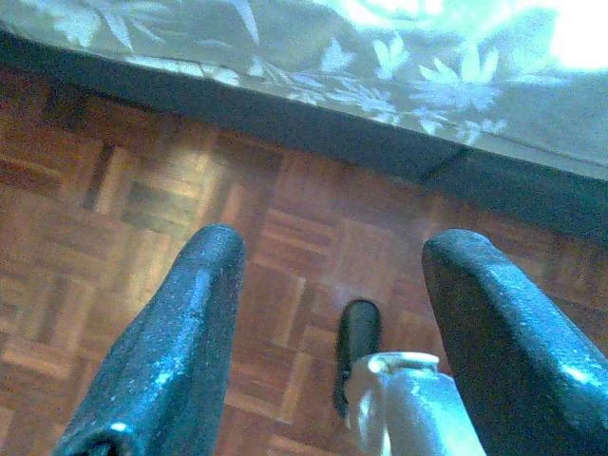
How far is the wood parquet floor at (113,210) from me, looking through this camera in millimeters? 677 mm.
Range to the spot at pixel (499,297) in millimeters? 69 mm.
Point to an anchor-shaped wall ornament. Not visible.
